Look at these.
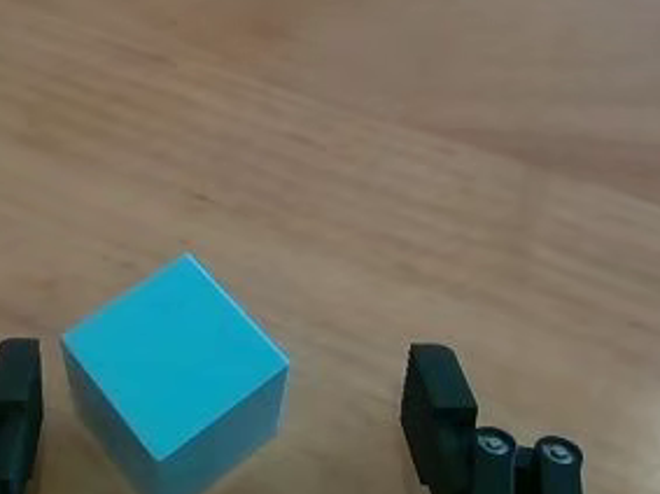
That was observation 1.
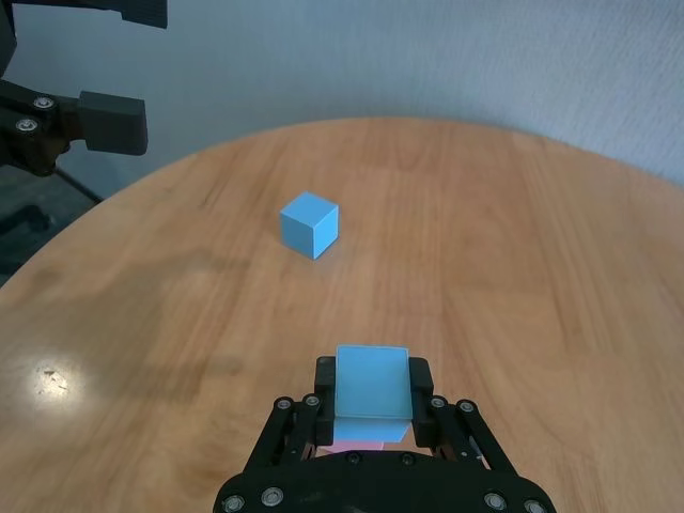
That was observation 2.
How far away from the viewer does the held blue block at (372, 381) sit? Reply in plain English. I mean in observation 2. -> Estimated at 15.5 centimeters.
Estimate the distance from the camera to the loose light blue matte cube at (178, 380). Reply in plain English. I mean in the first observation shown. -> The depth is 16.0 centimeters.
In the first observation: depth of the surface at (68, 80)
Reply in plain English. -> I'd say 23.5 centimeters.
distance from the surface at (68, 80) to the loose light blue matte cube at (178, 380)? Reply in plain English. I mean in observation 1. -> Straight line: 11.0 centimeters.
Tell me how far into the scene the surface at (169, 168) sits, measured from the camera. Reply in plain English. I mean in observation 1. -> It's 22.3 centimeters away.
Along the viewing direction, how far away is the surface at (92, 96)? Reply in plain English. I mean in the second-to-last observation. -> Somewhere near 23.3 centimeters.
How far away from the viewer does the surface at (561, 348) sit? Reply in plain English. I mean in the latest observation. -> About 25.4 centimeters.
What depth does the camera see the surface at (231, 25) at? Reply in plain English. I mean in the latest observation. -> 62.9 centimeters, roughly.
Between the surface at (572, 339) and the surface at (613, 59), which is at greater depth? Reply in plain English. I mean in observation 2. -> I think the surface at (613, 59).
